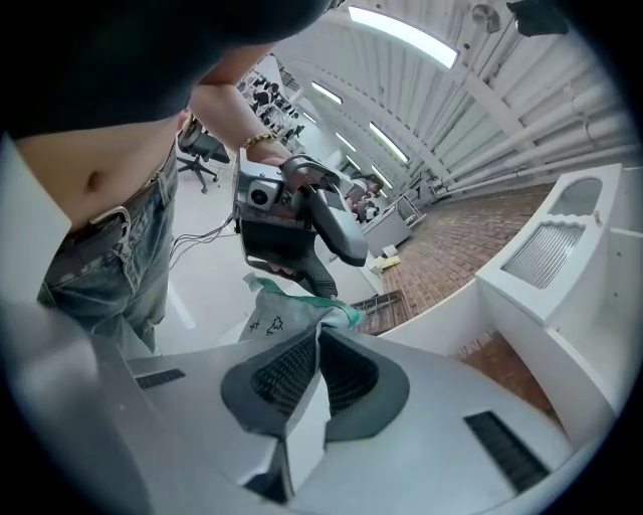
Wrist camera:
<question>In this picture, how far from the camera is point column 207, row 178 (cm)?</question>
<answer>153.3 centimeters</answer>
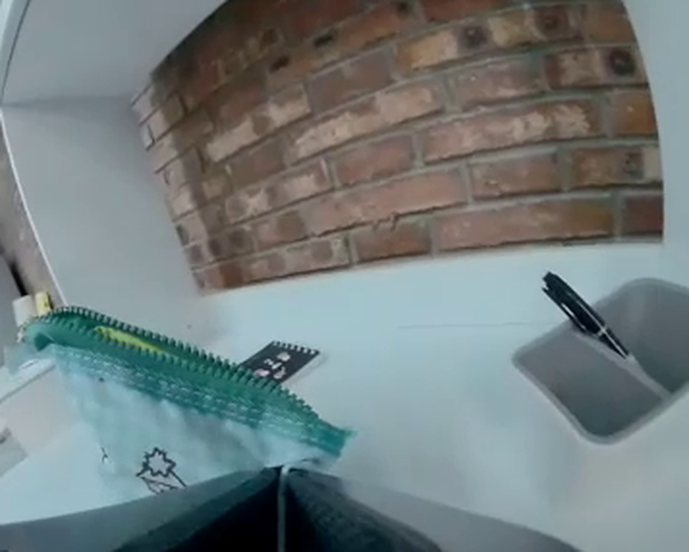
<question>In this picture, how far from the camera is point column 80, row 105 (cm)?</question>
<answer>35.1 centimeters</answer>
